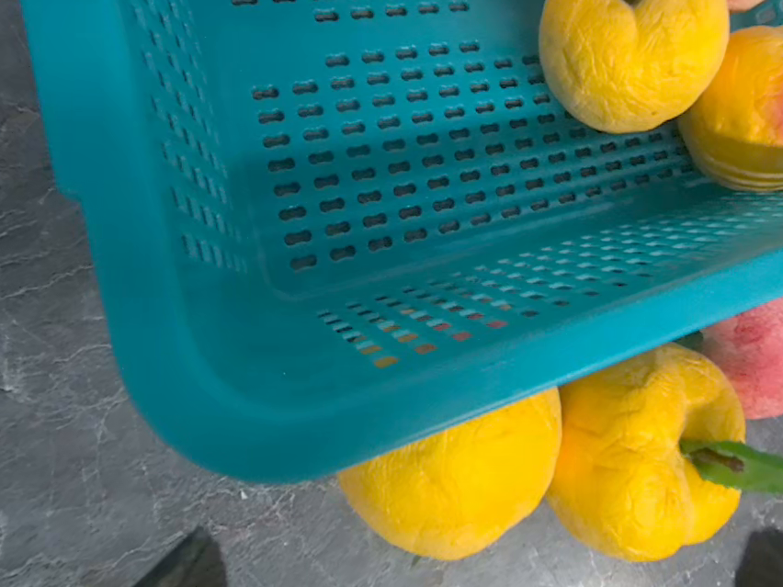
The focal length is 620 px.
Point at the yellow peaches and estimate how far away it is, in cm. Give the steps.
Pixel: (455, 490)
Opposite edges: (370, 528), (560, 451)
Apparent size = √((560 - 370)² + (528 - 451)²) = 205 px
Real size ≈ 6.2 cm
Distance = focal length · real size / apparent size = 620 · 6.2 / 205 = 18.8 cm
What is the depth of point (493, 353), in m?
0.146
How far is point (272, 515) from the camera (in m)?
0.216
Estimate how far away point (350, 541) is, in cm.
22.4
